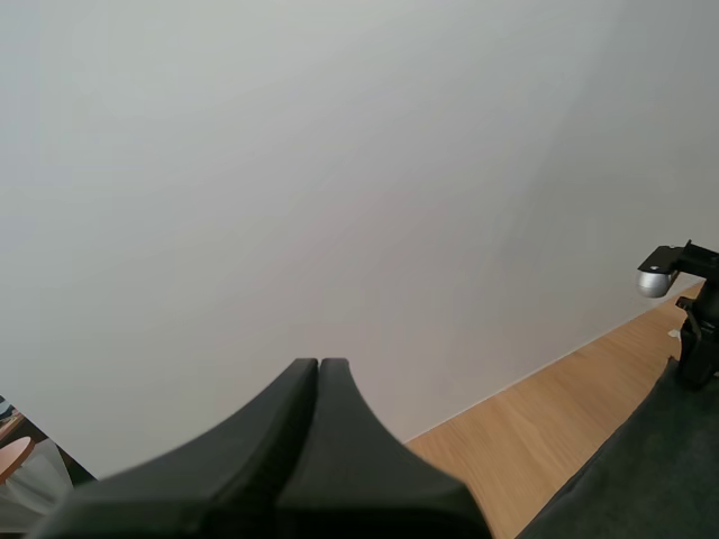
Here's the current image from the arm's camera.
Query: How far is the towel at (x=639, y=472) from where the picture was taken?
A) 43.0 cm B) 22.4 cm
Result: A
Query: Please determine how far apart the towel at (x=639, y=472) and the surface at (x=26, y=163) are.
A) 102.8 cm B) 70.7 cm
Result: B
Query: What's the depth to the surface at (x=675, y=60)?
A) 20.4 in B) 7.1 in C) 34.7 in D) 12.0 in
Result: A
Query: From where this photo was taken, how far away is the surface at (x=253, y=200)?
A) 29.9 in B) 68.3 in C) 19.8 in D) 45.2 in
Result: C
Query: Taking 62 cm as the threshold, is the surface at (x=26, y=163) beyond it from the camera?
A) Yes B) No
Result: B
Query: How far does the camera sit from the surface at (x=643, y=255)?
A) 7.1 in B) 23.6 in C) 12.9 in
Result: B
